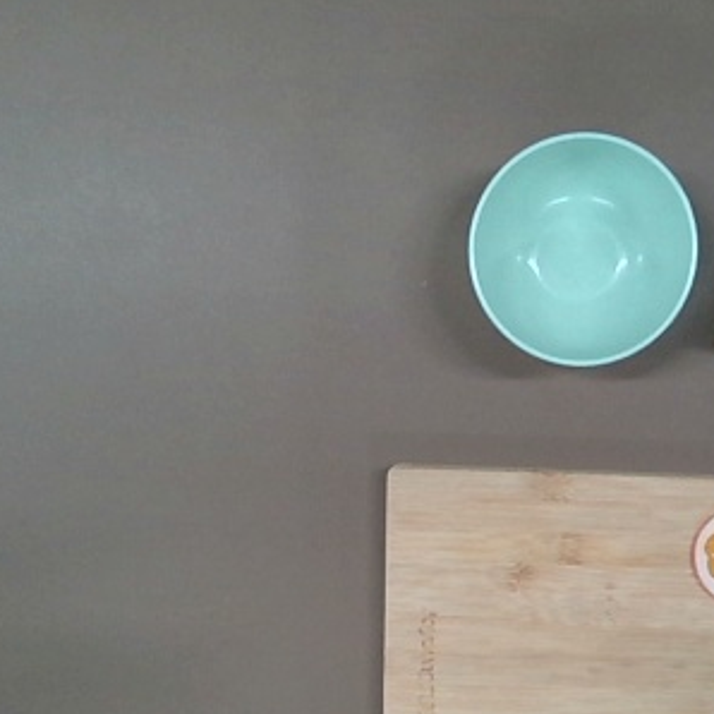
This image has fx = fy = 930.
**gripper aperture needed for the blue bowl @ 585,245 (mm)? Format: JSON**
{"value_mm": 119}

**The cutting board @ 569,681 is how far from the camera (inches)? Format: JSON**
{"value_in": 22.1}

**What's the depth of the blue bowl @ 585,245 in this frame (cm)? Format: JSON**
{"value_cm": 51.9}

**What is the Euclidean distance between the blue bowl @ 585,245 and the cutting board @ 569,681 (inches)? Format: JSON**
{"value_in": 10.1}

